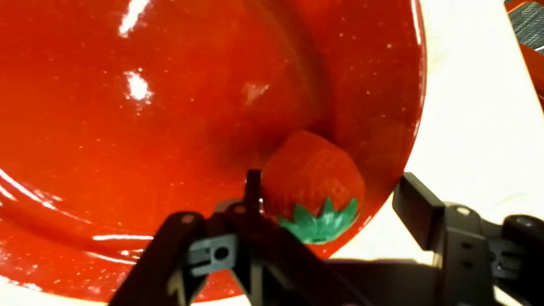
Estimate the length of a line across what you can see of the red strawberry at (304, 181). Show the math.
True size ≈ 4.6 cm
Edges: (271, 156), (355, 221)
Apparent size = sqrt((355 - 271)^2 + (221 - 156)^2) = 106 px
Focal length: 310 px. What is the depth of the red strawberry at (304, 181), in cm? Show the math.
Distance = focal length * true size / apparent size = 310 * 4.6 / 106 = 13.5 cm
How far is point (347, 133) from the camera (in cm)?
14.8
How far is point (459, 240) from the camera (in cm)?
9.5
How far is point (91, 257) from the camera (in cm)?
18.7
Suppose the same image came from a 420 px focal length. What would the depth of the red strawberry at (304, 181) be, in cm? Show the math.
Distance = focal length * true size / apparent size = 420 * 4.6 / 106 = 18.2 cm
